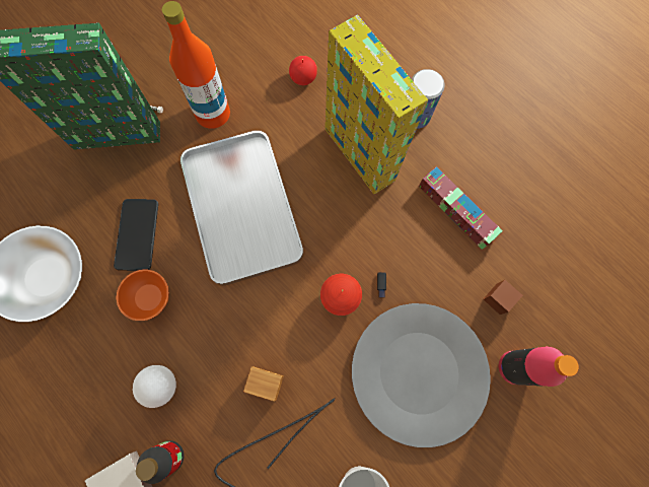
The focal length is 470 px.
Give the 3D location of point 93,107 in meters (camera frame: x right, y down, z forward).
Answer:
(-0.420, -0.249, 0.853)

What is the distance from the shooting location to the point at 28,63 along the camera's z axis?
2.383ft

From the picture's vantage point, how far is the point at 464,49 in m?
1.076

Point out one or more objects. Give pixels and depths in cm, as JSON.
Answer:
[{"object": "box", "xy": [459, 208], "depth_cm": 92.7}, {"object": "plate", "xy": [421, 375], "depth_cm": 87.5}, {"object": "tray", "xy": [240, 208], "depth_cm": 95.9}]

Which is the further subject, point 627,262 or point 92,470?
point 627,262

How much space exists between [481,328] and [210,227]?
570 mm

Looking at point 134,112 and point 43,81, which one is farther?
point 134,112

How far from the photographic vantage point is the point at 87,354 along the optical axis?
0.878 metres

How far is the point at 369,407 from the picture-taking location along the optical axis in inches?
33.37

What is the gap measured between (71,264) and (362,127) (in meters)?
0.620

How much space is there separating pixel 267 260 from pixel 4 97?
0.688 meters

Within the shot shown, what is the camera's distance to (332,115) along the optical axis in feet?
3.032

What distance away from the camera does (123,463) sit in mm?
798

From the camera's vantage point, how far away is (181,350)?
2.898ft

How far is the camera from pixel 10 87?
30.60 inches

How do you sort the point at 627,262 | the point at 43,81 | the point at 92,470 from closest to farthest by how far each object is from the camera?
the point at 43,81
the point at 92,470
the point at 627,262

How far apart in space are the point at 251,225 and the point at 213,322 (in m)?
0.205

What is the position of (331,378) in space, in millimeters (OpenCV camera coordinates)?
(12, 253, 874)
